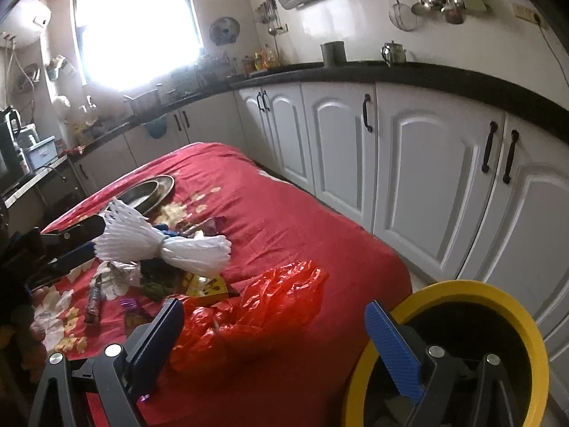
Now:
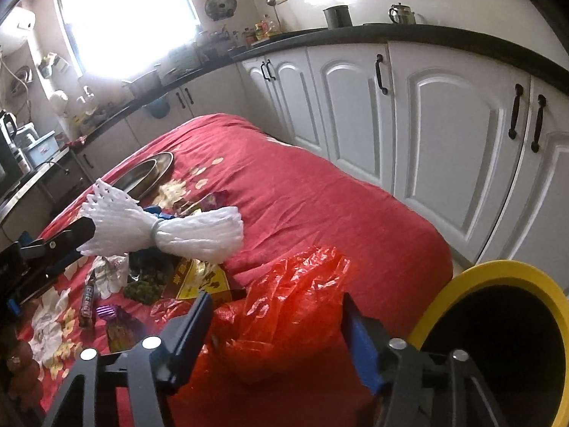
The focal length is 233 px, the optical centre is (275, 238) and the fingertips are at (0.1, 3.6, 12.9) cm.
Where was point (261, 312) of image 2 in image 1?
[254, 305]
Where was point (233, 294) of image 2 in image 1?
[229, 295]
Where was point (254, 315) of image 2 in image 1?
[248, 307]
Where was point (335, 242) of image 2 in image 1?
[311, 259]
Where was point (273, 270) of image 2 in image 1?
[263, 277]
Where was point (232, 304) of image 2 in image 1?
[230, 300]
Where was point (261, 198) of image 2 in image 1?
[253, 225]
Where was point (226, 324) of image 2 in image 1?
[225, 313]
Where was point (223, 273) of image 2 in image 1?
[223, 280]
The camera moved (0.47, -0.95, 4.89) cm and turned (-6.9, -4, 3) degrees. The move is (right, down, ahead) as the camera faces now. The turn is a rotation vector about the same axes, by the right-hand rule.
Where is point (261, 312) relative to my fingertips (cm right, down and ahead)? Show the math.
Match in image 1: (254, 305)
Lens distortion: small
With the camera's turn undone = (254, 305) rotated by (6.9, 4, -3) degrees = (273, 276)
Disparity in y = 276 − 312 = -36 px
Pixels from centre = 276 − 238 = 38 px
Depth = (focal length × move down − pixels from centre × move ahead) / disparity = (233 × (-0.95) − 38 × 4.89) / (-36) = (-221.35 − 185.82) / (-36) = -407.17 / (-36) = 11.3 cm
Right of the camera = (x − centre x) × depth / focal length = (261 − 275) × 11.3 / 233 = -0.7 cm
Down from the camera = (y − centre y) × depth / focal length = (312 − 238) × 11.3 / 233 = 3.6 cm
Offset = (right, down, depth) − fingertips = (-0.7, 3.6, 11.3) − (0.1, 3.6, 12.9) = (-0.8, 0.0, -1.6) cm
Would closing now pinch that exact spot? yes
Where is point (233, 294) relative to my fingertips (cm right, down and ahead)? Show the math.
Match in image 1: (229, 295)
Lens distortion: small
With the camera's turn undone = (229, 295) rotated by (6.9, 4, -3) degrees = (249, 267)
Disparity in y = 267 − 294 = -27 px
Pixels from centre = 267 − 238 = 29 px
Depth = (focal length × move down − pixels from centre × move ahead) / disparity = (233 × (-0.95) − 29 × 4.89) / (-27) = (-221.35 − 141.81) / (-27) = -363.16 / (-27) = 13.5 cm
Right of the camera = (x − centre x) × depth / focal length = (233 − 275) × 13.5 / 233 = -2.4 cm
Down from the camera = (y − centre y) × depth / focal length = (294 − 238) × 13.5 / 233 = 3.2 cm
Offset = (right, down, depth) − fingertips = (-2.4, 3.2, 13.5) − (0.1, 3.6, 12.9) = (-2.5, -0.4, 0.6) cm
Would closing now pinch that exact spot? maybe
